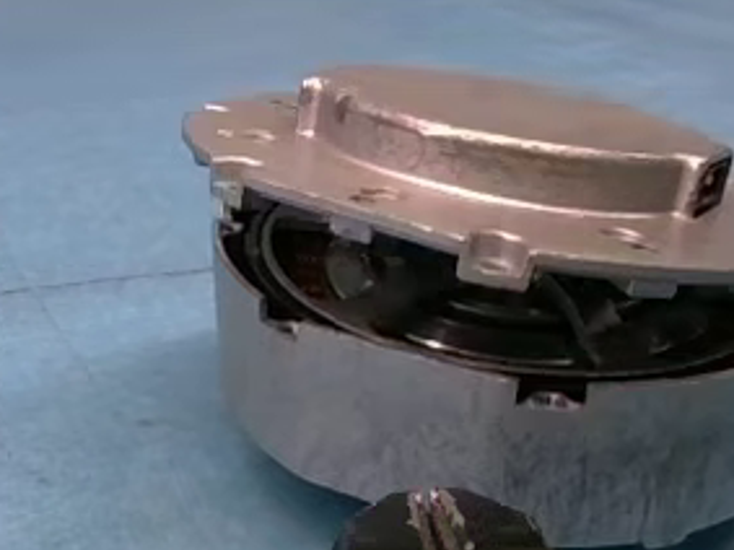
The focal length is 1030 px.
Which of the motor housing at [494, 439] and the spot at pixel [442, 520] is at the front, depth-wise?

The spot at pixel [442, 520], by the look of it.

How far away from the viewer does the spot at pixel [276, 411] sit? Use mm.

I'd estimate 124 millimeters.

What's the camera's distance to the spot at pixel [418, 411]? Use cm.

Approximately 11.6 centimeters.

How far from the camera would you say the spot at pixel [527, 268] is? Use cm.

I'd estimate 11.3 centimeters.

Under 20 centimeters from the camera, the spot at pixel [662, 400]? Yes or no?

Yes.

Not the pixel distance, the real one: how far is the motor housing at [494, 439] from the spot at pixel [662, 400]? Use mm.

roughly 19 millimeters

